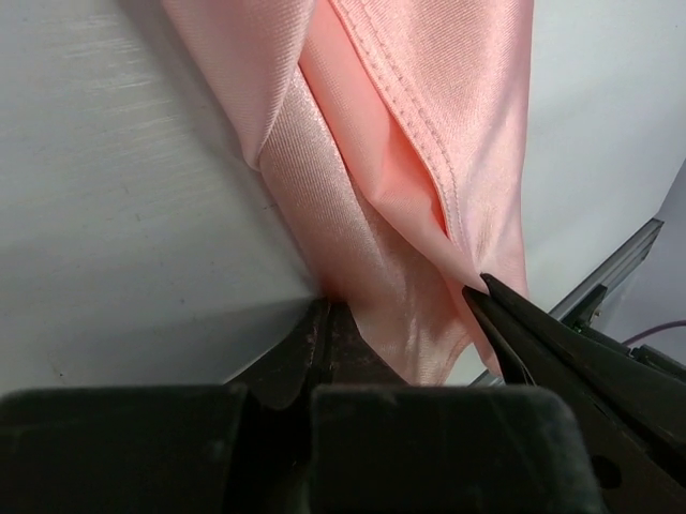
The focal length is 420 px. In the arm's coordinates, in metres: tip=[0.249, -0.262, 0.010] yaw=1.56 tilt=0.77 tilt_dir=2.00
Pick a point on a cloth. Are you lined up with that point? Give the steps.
Cloth: pixel (377, 112)
Spot straight below the gripper: (321, 302)
Error right in the image ≈ 0.014 m
Error up in the image ≈ 0.066 m
Image right, in the arm's axes = (cos(yaw), sin(yaw)) = (cos(1.56), sin(1.56)) = (0.011, 1.000)
Image up, in the arm's axes = (-sin(yaw), cos(yaw)) = (-1.000, 0.011)
Move = error right × image right + error up × image up = 0.014 × (0.011, 1.000) + 0.066 × (-1.000, 0.011) = (-0.066, 0.015) m
New position = tip + move = (0.249, -0.262) + (-0.066, 0.015) = (0.183, -0.247) m
Length of the move = √((-0.066)² + 0.015²) = 0.068 m
Lined up (within 0.02 m)? 0.068 ≥ 0.02, so no
